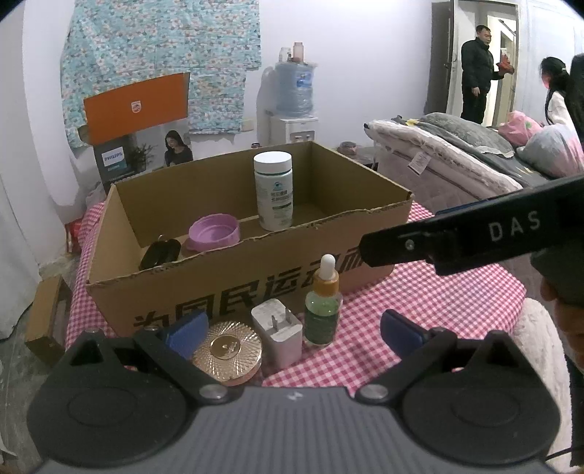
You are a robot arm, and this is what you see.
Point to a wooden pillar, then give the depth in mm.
not visible
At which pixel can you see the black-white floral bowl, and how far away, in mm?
black-white floral bowl not visible
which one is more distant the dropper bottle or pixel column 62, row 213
pixel column 62, row 213
